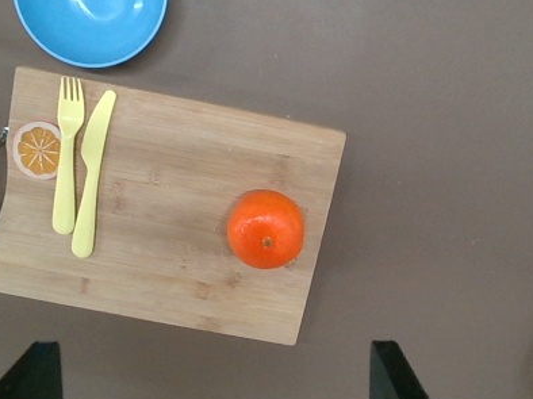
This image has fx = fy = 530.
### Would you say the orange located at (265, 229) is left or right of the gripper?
right

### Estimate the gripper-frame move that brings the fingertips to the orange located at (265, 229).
right 2.4 cm; down 3.4 cm; forward 31.6 cm

